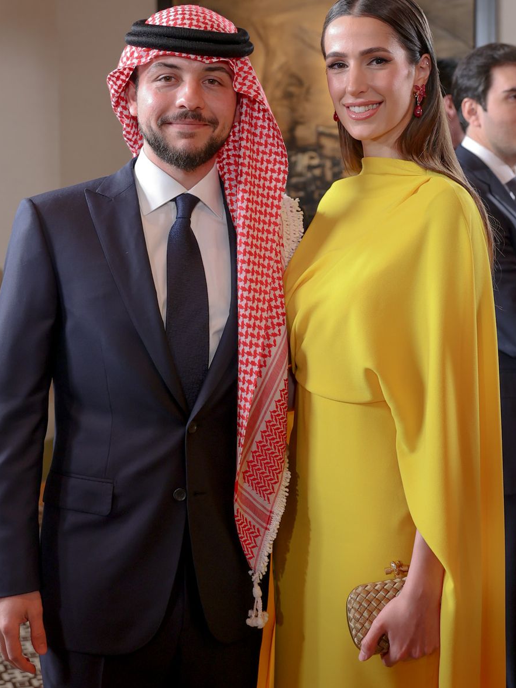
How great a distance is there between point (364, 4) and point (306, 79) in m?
3.65

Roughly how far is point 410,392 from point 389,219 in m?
0.33

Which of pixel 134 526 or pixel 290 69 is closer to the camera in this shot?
pixel 134 526

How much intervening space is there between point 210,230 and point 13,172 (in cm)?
440

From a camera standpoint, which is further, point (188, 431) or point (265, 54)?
point (265, 54)

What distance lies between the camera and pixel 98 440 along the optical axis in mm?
1562

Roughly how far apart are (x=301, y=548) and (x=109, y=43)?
15.7ft

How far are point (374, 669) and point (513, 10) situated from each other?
410 centimetres

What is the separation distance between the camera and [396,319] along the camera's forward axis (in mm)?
1605

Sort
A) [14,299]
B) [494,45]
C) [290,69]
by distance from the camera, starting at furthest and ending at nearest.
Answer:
[290,69], [494,45], [14,299]

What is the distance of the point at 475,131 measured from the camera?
2687 millimetres

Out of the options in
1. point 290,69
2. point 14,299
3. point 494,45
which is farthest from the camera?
point 290,69

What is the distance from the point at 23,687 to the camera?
3071mm

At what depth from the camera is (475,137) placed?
2679mm

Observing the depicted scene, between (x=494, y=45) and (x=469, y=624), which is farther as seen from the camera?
(x=494, y=45)

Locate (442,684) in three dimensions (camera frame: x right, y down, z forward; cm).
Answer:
(34, 63, 164)

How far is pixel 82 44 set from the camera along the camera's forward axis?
19.1 feet

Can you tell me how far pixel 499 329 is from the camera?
98.1 inches

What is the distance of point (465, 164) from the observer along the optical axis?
2.58 m

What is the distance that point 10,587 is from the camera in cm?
154

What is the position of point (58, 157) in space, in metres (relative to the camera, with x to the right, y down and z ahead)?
(-1.34, -1.26, 6.05)

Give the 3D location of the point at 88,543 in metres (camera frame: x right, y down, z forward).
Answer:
(-0.30, 0.35, 1.57)

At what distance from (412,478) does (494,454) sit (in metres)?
0.21
